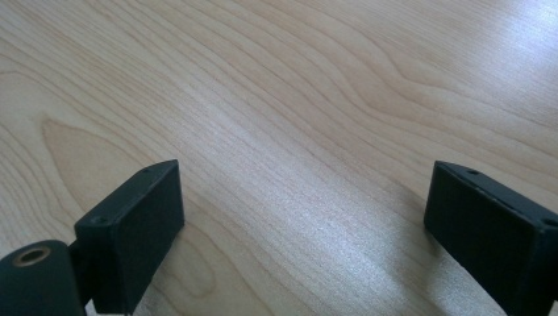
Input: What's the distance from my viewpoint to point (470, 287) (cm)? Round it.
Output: around 9 cm
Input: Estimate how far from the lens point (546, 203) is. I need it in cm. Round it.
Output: around 10 cm
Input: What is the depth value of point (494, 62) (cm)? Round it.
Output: around 14 cm
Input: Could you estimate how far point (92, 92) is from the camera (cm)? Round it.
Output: around 13 cm
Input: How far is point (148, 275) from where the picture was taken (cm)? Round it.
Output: around 7 cm
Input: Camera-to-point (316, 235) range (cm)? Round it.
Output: around 10 cm
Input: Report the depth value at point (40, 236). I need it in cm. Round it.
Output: around 10 cm
